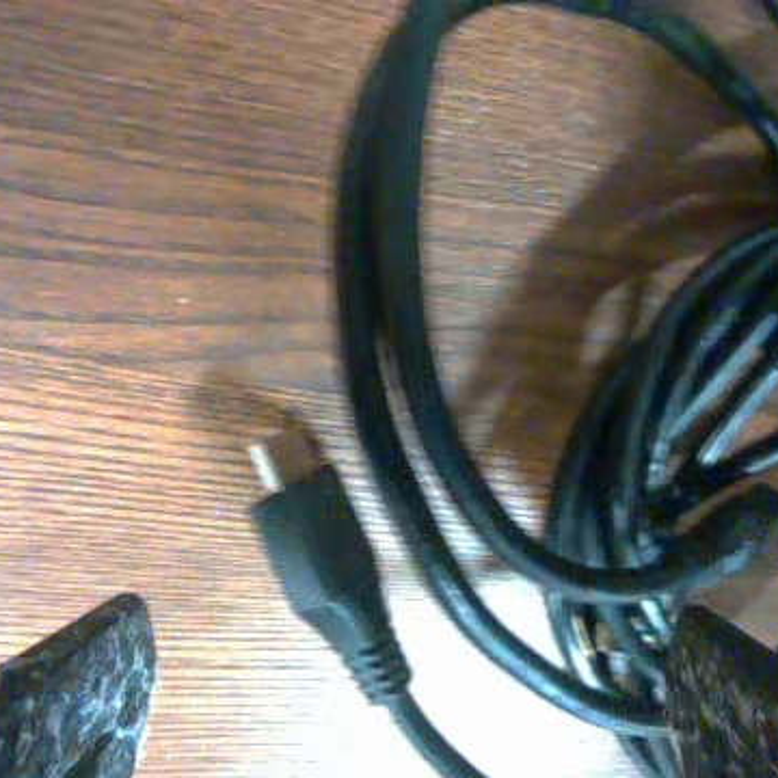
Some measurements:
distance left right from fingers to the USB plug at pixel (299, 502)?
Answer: Maybe 2.3 cm left.
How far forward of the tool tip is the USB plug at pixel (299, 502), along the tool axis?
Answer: 3.6 cm more.
